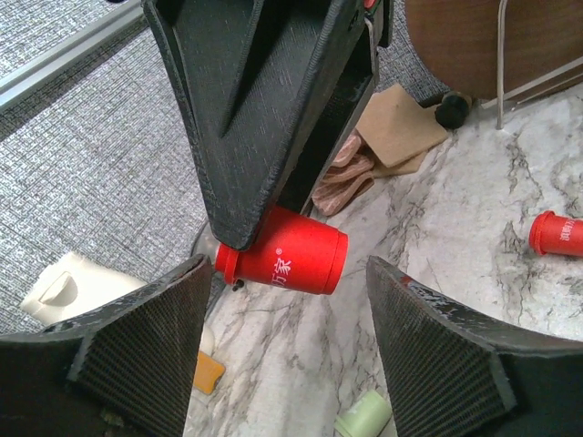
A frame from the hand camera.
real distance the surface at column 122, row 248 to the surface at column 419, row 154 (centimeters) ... 53.0
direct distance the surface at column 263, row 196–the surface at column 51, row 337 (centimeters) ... 5.9
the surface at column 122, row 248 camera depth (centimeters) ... 64.4
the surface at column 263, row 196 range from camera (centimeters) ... 10.3
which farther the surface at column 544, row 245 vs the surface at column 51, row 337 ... surface at column 544, row 245
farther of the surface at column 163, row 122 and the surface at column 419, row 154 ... surface at column 163, row 122
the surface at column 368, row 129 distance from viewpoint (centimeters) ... 56.3
